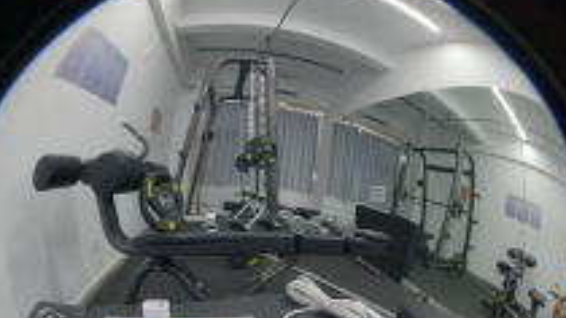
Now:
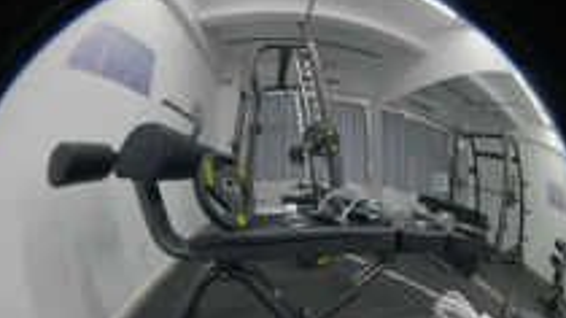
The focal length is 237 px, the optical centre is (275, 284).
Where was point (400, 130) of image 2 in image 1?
[350, 143]
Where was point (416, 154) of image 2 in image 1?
[363, 166]
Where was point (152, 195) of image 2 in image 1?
[108, 201]
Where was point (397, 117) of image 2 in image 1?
[350, 130]
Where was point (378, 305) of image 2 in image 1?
hidden
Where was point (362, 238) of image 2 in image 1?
[262, 241]
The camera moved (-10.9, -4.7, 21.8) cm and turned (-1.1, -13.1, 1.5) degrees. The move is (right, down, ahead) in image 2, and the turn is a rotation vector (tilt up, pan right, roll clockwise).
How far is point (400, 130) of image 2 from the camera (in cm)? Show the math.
Same point in image 1: (350, 143)
Lens distortion: too large to triangulate
Depth ~ 351.8 cm
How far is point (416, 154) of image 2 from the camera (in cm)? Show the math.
Same point in image 1: (363, 166)
Lens distortion: too large to triangulate
Depth ~ 373.7 cm
